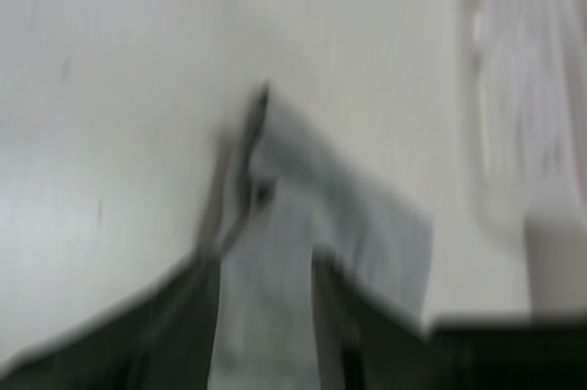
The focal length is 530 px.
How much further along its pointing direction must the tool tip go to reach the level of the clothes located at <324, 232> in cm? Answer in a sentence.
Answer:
It's 12.1 centimetres.
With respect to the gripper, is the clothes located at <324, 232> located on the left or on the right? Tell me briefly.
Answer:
Easy: right.
